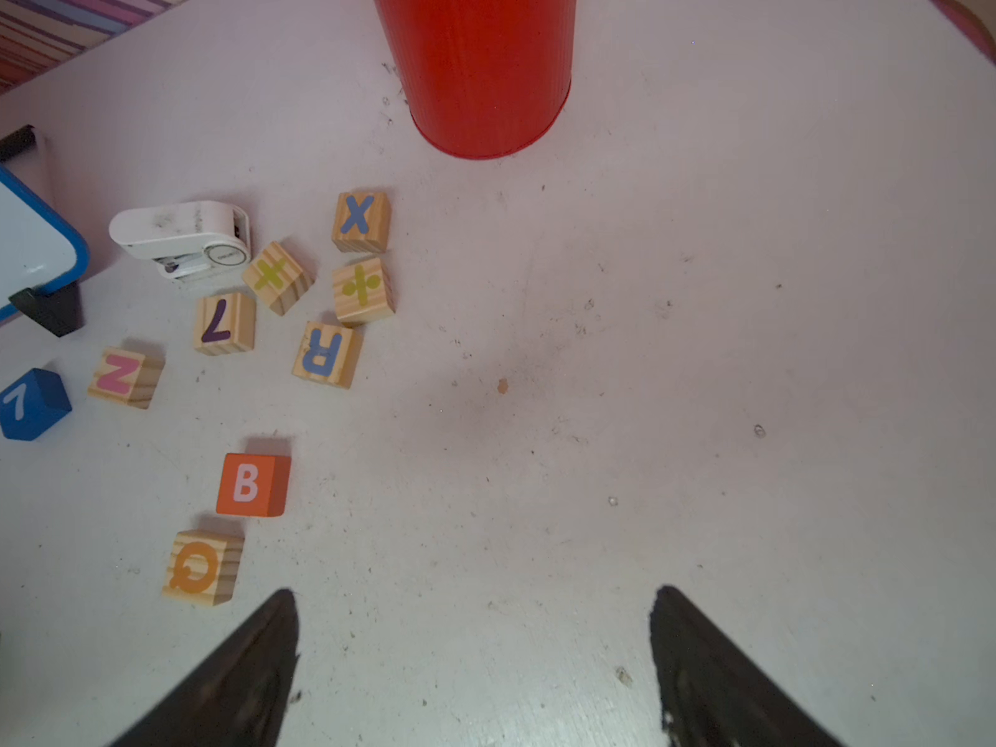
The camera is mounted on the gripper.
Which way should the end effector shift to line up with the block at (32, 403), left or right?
left

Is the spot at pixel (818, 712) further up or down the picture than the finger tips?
down

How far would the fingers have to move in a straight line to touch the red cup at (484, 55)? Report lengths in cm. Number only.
21.9

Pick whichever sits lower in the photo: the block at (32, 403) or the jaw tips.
the jaw tips

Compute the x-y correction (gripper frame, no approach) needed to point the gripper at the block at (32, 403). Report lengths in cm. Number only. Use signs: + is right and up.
[-27.3, -4.0]

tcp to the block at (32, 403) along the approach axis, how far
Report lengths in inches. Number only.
6.1

